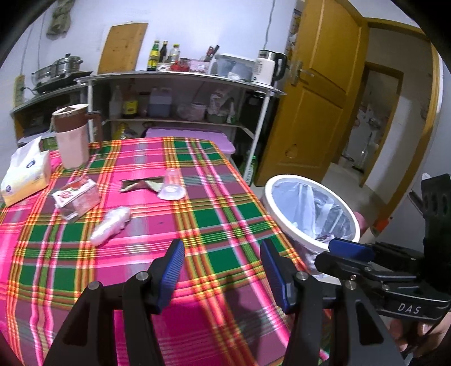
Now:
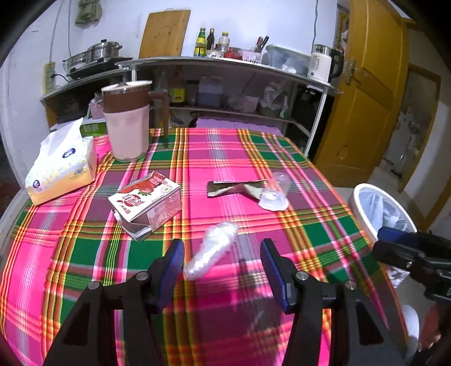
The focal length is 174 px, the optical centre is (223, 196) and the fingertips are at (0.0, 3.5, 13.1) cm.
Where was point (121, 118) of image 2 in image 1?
[65, 136]
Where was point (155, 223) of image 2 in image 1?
[80, 210]
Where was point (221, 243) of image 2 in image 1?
[113, 221]
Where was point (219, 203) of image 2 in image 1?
[128, 196]
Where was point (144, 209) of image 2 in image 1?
[71, 199]
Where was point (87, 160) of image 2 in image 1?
[43, 169]
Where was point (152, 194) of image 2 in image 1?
[79, 190]
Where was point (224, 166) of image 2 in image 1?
[141, 169]
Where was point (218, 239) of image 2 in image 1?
[111, 217]
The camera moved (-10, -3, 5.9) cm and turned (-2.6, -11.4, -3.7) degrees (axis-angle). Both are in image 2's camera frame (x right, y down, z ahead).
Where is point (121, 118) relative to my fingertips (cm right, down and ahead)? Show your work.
In image 1: (65, 136)
Lens distortion: too large to triangulate
Estimated depth ≈ 21.7 cm
Right of the camera ≈ -16.1 cm
Down from the camera ≈ -12.3 cm
From the fingertips = (right, down, depth) - fingertips = (-16.1, -12.3, 21.7) - (0.0, 3.5, 13.1) = (-16.1, -15.8, 8.6) cm
Would the fingertips close on that exact spot? no
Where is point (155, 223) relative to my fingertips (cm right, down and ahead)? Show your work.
In image 1: (80, 210)
Lens distortion: noticeable, but triangulation still works here
Corrected for the turn = (80, 210) rotated by (2.6, 11.4, 3.7) degrees = (130, 194)
Parallax in y = 194 - 223 = -29 px
Pixels from centre = 194 - 196 = -2 px
Depth = (focal length × move down - pixels from centre × move ahead) / parallax = (174 × (-3) - (-2) × 5.9) / (-29) = (-522 - (-11.8)) / (-29) = -510.2 / (-29) = 17.6 cm
Right of the camera ≈ -7.3 cm
Down from the camera ≈ 2.8 cm
From the fingertips = (right, down, depth) - fingertips = (-7.3, 2.8, 17.6) - (0.0, 3.5, 13.1) = (-7.3, -0.7, 4.5) cm
Would the fingertips close on that exact spot? no
